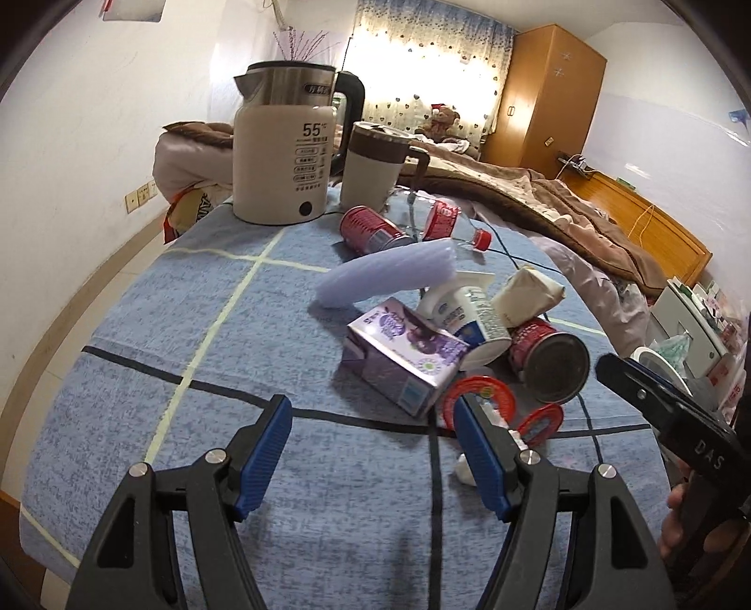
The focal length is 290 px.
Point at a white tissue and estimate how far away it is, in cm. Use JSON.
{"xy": [426, 263], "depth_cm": 18.5}
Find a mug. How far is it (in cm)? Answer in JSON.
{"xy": [379, 151], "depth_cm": 32.8}
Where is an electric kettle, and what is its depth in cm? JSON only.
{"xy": [285, 159], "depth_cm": 28.8}
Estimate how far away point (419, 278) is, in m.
0.191
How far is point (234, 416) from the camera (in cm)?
15.2
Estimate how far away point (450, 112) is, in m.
2.016
